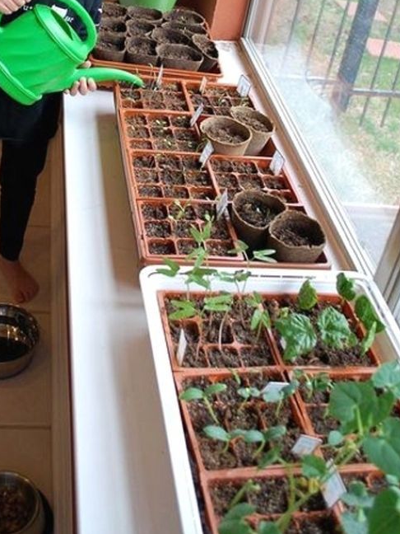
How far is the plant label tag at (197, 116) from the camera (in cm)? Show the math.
Edges: (203, 104), (190, 126)
Physical size ≈ 5.5 cm
Size in the image = √((203 - 190)² + (126 - 104)²) = 26 px
Focal length ≈ 720 px
Depth = focal length · physical size / size in the image = 720 · 5.5 / 26 = 152.3 cm
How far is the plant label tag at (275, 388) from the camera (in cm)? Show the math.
Edges: (261, 389), (286, 389)
Physical size ≈ 3.1 cm
Size in the image = 286 - 261 = 25 px
Depth = focal length · physical size / size in the image = 720 · 3.1 / 25 = 89.3 cm
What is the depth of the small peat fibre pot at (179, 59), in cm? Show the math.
Edges: (156, 53), (203, 59)
Physical size ≈ 11.3 cm
Size in the image = √((203 - 156)² + (59 - 53)²) = 47 px
Depth = focal length · physical size / size in the image = 720 · 11.3 / 47 = 173.1 cm
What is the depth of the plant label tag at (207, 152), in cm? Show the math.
Edges: (209, 140), (200, 168)
Physical size ≈ 5.6 cm
Size in the image = √((209 - 200)² + (168 - 140)²) = 29 px
Depth = focal length · physical size / size in the image = 720 · 5.6 / 29 = 139.0 cm
